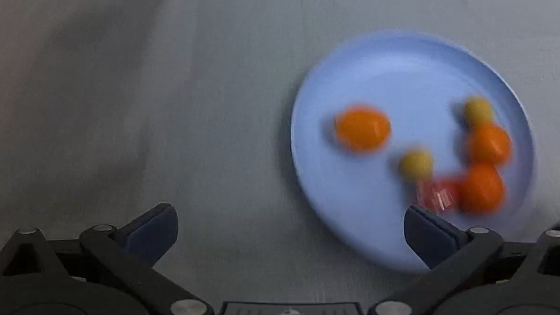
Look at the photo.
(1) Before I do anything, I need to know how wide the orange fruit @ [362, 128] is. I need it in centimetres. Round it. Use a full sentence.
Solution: The width across the orange fruit @ [362, 128] works out to 4cm.
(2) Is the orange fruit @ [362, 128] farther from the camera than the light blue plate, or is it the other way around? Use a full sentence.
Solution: In this photo, of the orange fruit @ [362, 128] and the light blue plate, the more distant one is the light blue plate.
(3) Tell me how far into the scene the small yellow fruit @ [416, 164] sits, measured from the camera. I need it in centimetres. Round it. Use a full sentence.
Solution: The depth of the small yellow fruit @ [416, 164] is 24cm.
